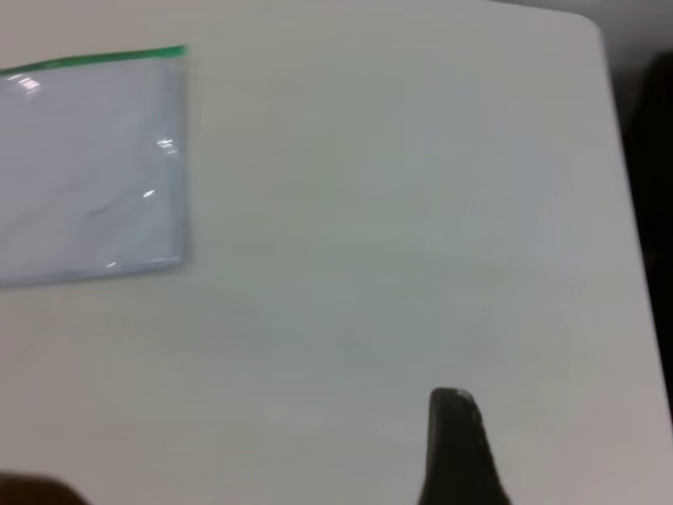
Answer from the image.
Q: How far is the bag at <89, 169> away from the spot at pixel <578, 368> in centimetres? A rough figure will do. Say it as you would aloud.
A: forty-four centimetres
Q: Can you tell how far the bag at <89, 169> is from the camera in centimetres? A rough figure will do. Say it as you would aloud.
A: fifty-six centimetres
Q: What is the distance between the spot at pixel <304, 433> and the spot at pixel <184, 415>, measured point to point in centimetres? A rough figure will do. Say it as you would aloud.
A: nine centimetres
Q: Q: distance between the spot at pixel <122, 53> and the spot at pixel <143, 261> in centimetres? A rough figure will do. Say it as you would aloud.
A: twenty-four centimetres
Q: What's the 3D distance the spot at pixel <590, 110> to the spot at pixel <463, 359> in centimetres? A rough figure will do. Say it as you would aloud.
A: thirty-one centimetres
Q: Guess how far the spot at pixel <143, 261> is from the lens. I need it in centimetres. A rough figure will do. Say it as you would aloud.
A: fifty-two centimetres
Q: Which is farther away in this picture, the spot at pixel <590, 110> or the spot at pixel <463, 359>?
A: the spot at pixel <590, 110>
